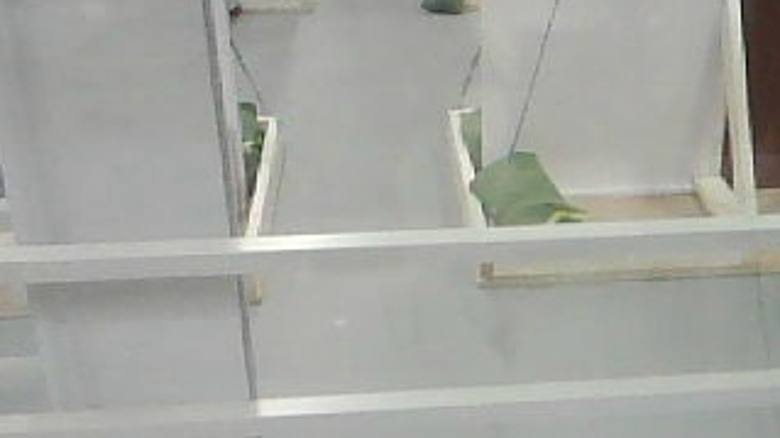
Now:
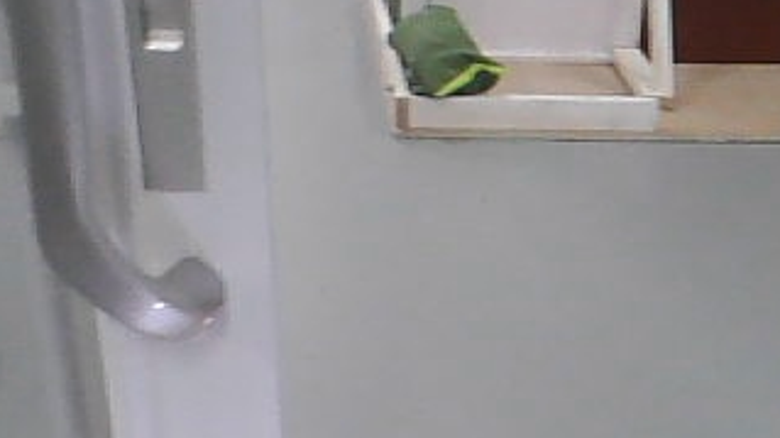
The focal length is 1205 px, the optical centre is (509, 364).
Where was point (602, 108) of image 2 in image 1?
[688, 244]
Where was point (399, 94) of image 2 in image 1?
[483, 243]
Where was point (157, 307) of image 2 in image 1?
out of view
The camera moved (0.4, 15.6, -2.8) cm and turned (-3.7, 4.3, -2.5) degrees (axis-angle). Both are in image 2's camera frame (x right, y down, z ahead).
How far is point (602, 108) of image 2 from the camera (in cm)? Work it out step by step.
Same point in image 1: (688, 244)
Lens distortion: small
With the camera's turn undone = (688, 244) rotated by (3.7, -4.3, 2.5) degrees = (604, 172)
Parallax in y = 172 - 108 = 64 px
Pixels from centre = 172 - 364 = -192 px
Depth = (focal length * move down - pixels from centre * move ahead) / parallax = (1205 * 15.6 - (-192) * (-2.8)) / 64 = (18798 - 537.6) / 64 = 18260.4 / 64 = 285.3 cm
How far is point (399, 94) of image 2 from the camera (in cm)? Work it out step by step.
Same point in image 1: (483, 243)
Lens distortion: small
With the camera's turn undone = (483, 243) rotated by (3.7, -4.3, 2.5) degrees = (399, 160)
Parallax in y = 160 - 94 = 66 px
Pixels from centre = 160 - 364 = -204 px
Depth = (focal length * move down - pixels from centre * move ahead) / parallax = (1205 * 15.6 - (-204) * (-2.8)) / 66 = (18798 - 571.2) / 66 = 18226.8 / 66 = 276.2 cm
